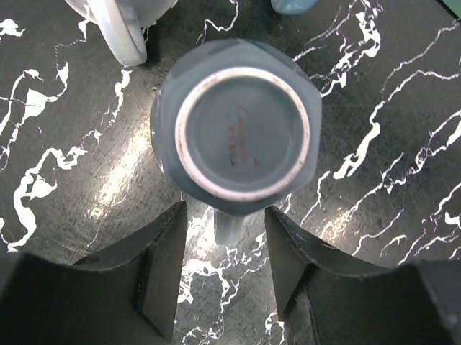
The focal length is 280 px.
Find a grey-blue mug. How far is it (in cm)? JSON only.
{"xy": [241, 133], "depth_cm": 9.7}
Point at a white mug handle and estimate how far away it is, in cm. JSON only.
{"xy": [122, 36], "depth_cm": 14.3}
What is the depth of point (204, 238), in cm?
22.6
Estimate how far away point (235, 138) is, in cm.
9.8
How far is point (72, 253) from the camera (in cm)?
22.2
